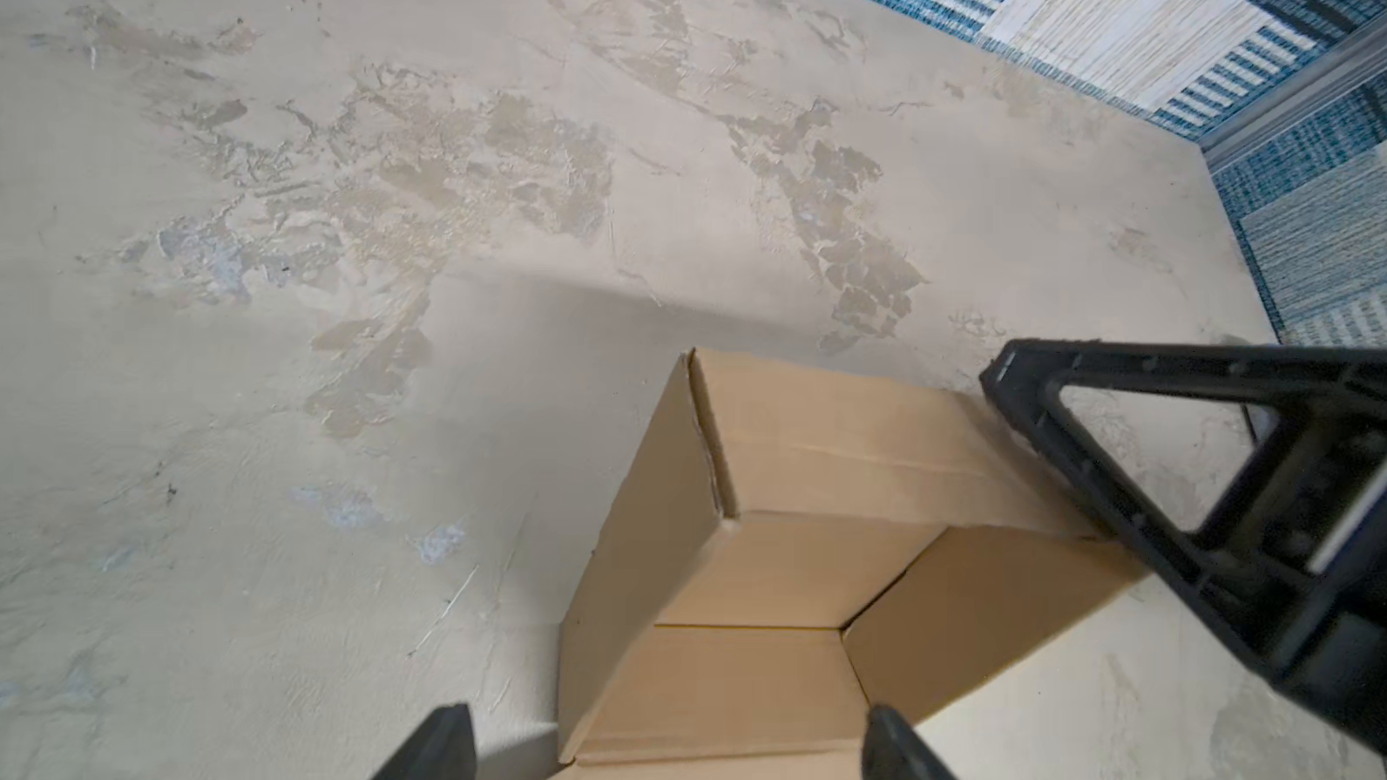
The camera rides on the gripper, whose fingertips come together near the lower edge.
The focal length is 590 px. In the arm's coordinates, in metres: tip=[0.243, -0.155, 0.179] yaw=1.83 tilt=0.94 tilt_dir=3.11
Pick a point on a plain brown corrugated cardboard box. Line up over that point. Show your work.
Plain brown corrugated cardboard box: pixel (815, 489)
Where the gripper would land: (507, 709)
Error right in the picture: about 0.048 m
Error up in the picture: about 0.048 m
Picture right, in the arm's axes = (cos(yaw), sin(yaw)) = (cos(1.83), sin(1.83)) = (-0.256, 0.967)
Picture up, in the arm's axes = (-sin(yaw), cos(yaw)) = (-0.967, -0.256)
Move = error right * picture right + error up * picture up = 0.048 * (-0.256, 0.967) + 0.048 * (-0.967, -0.256) = (-0.059, 0.034) m
Goal = tip + move = (0.243, -0.155) + (-0.059, 0.034) = (0.184, -0.121) m
Length of the move = sqrt((-0.059)^2 + 0.034^2) = 0.068 m
Lined up before the move (within 0.02 m)? 0.068 >= 0.02, so no
